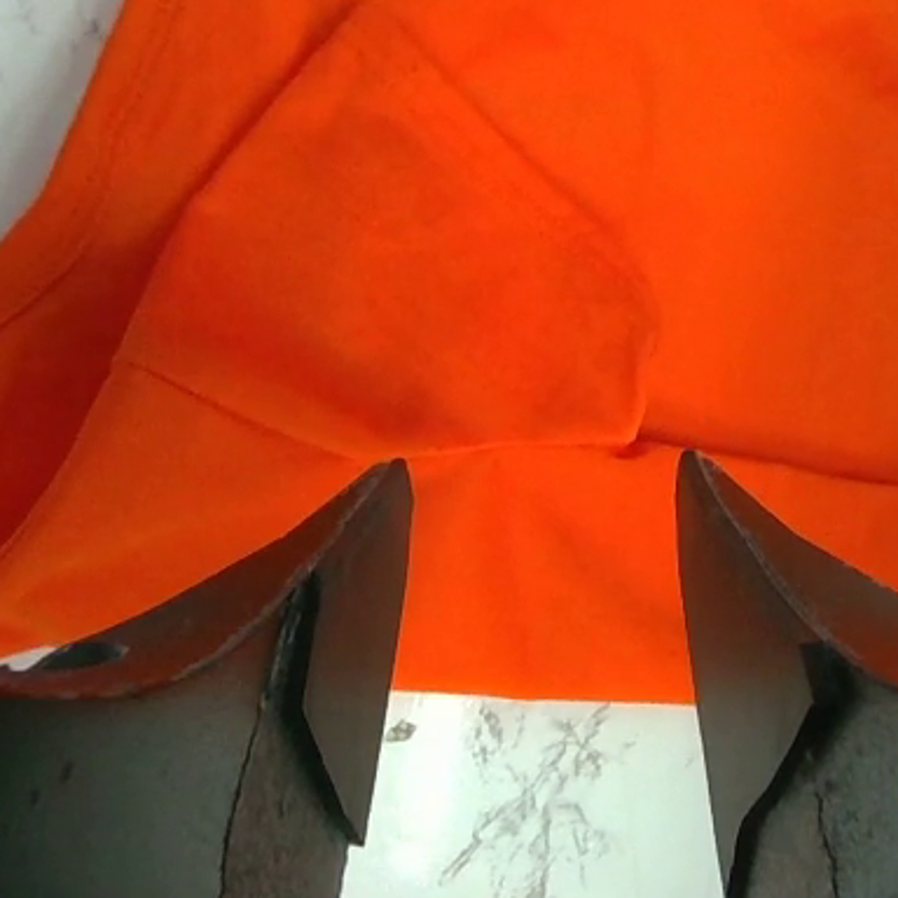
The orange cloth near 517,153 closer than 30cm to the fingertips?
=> Yes.
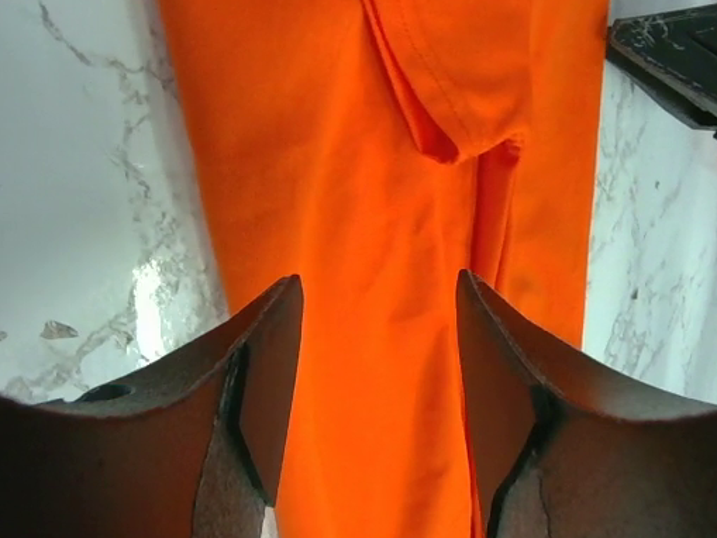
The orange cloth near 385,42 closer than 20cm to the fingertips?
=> Yes.
